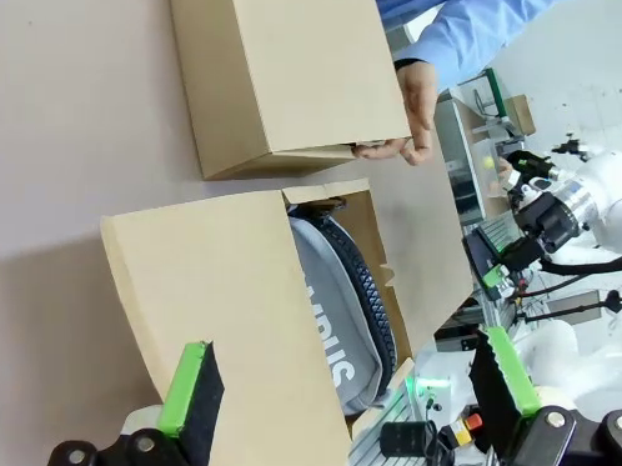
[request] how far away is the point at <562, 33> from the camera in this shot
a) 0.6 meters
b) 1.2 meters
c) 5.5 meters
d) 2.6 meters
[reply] d
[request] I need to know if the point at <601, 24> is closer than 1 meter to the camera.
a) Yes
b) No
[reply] b
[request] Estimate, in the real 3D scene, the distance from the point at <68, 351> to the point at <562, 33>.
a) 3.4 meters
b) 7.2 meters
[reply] a
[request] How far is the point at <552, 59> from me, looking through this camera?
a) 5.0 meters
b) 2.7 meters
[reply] b
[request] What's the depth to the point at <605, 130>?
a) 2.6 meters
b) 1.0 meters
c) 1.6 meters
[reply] a
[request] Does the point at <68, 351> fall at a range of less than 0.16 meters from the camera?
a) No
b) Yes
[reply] a
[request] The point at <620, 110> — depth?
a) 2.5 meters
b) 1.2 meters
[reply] a
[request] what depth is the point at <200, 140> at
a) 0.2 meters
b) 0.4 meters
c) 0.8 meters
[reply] b
